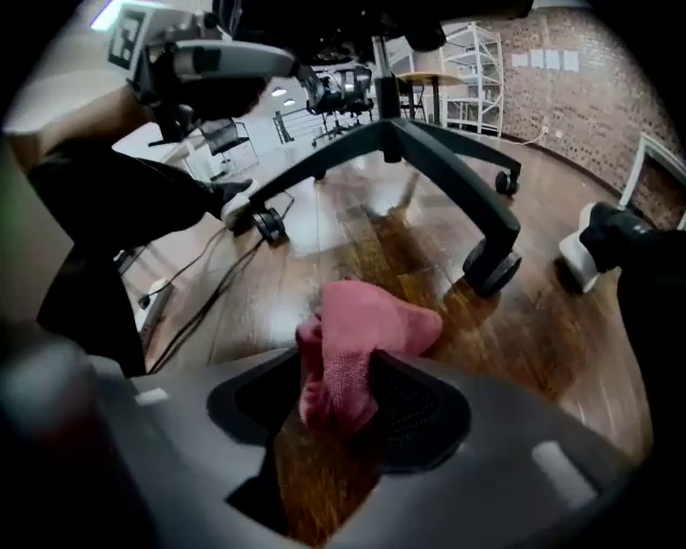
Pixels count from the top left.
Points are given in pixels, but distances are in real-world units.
**Question:** If I drew a straight line from the spot at (239, 300) to the spot at (426, 247), how long would it be? No need to be exact. Tell me briefly.
**Answer:** 324 mm

**Question:** Is a caster visible? True or false?
**Answer:** true

**Question:** How far back from the lens is the spot at (376, 234)? No need to be exact. Tell me briefly.
**Answer:** Somewhere near 291 mm.

